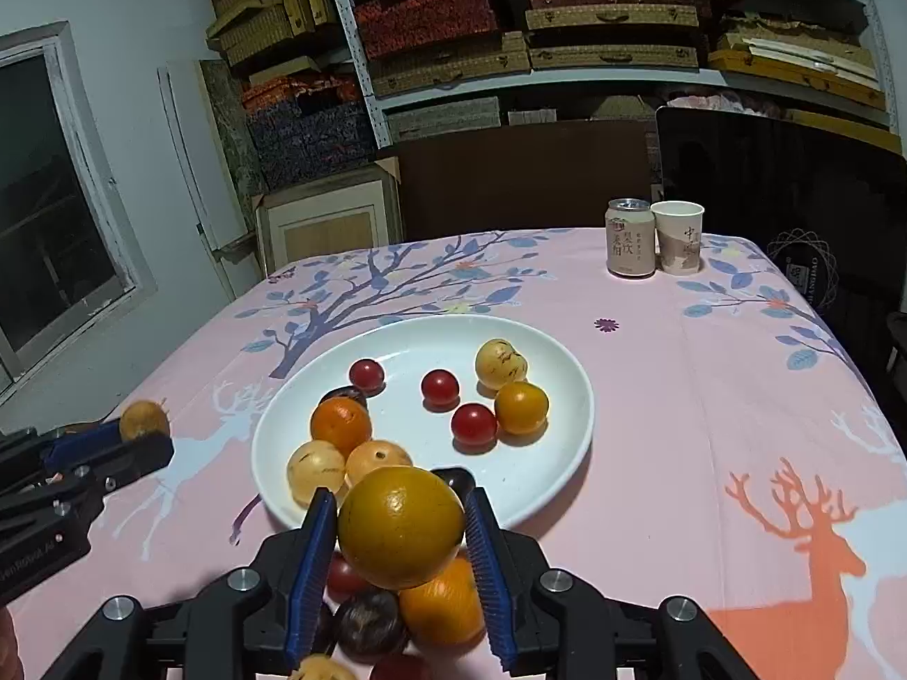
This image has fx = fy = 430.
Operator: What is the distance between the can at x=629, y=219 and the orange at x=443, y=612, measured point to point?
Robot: about 46.6cm
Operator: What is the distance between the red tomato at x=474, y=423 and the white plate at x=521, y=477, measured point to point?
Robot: about 4.9cm
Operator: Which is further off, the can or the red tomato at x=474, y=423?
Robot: the can
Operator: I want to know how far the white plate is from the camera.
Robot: about 27.1cm
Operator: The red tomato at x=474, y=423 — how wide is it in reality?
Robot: about 3.2cm
